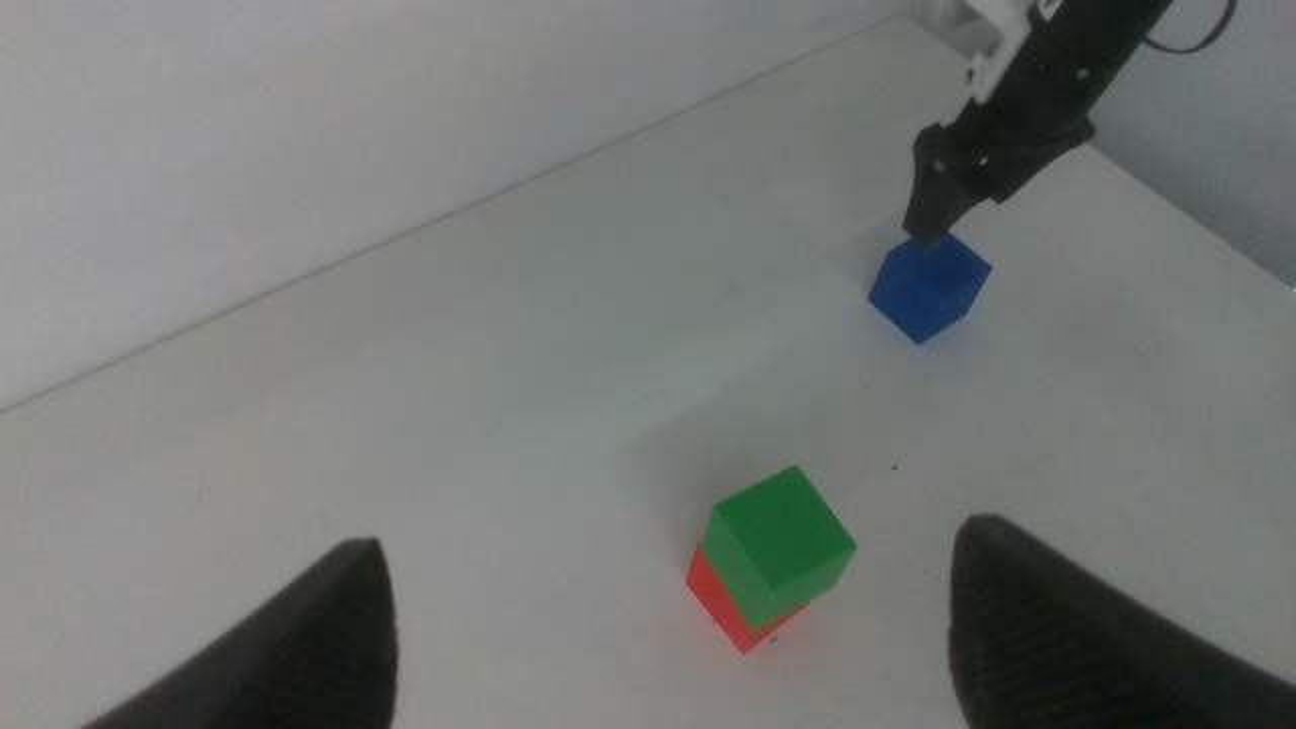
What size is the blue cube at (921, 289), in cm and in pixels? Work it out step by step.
Actual span: about 6.9 cm
Edge pixels: (894, 320), (963, 243)
Span in pixels = sqrt((963 - 894)^2 + (320 - 243)^2) = 103 px
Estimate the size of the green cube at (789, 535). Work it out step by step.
Actual span: about 6.5 cm
Edge pixels: (722, 578), (830, 510)
Span in pixels = sqrt((830 - 722)^2 + (578 - 510)^2) = 128 px
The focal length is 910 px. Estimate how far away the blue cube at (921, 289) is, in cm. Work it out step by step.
Depth = focal length * actual span / span in pixels = 910 * 6.9 / 103 = 61.0 cm
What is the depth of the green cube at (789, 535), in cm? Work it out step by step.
Depth = focal length * actual span / span in pixels = 910 * 6.5 / 128 = 46.2 cm
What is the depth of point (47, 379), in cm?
55.2
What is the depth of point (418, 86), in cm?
56.6
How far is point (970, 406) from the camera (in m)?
0.61
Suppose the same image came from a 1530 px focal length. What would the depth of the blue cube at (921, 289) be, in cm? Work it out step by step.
Depth = focal length * actual span / span in pixels = 1530 * 6.9 / 103 = 102.5 cm
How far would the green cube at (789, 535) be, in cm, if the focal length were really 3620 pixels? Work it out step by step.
Depth = focal length * actual span / span in pixels = 3620 * 6.5 / 128 = 183.8 cm
